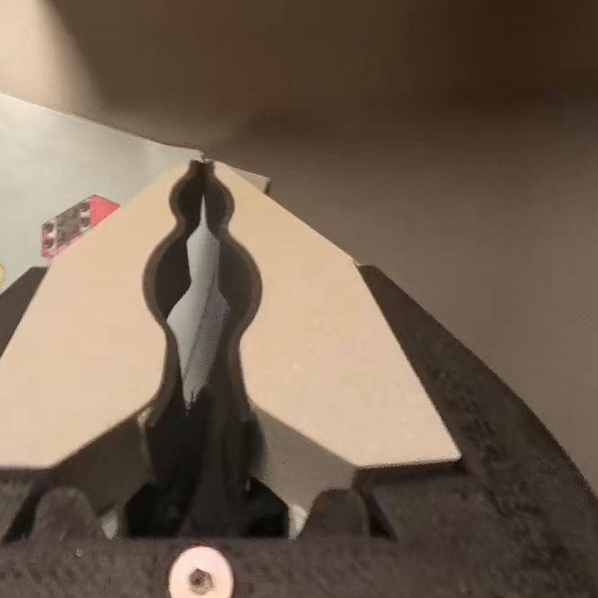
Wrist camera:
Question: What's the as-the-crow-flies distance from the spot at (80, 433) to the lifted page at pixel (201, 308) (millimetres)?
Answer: 98

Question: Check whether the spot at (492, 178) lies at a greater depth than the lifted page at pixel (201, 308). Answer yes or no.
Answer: yes

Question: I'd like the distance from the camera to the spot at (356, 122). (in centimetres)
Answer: 18.6

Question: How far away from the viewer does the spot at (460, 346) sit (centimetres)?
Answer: 8.8

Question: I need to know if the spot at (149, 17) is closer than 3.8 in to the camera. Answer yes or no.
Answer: no

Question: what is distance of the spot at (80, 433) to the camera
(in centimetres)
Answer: 6.7

